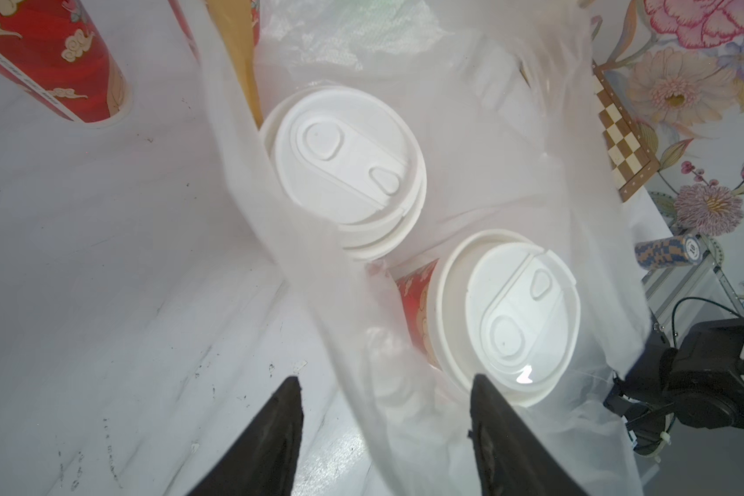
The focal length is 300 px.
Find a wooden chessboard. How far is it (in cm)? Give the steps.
Location: (633, 161)
Edges: (594, 80), (642, 185)
Size in the image = √((642 - 594)² + (185 - 80)²) = 115 px
Actual size ≈ 16.9 cm
Distance from the camera = focal length · actual size / size in the image = 300 · 16.9 / 115 = 44.1 cm
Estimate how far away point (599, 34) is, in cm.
52.2
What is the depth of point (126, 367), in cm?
23.7
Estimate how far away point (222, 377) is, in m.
0.255
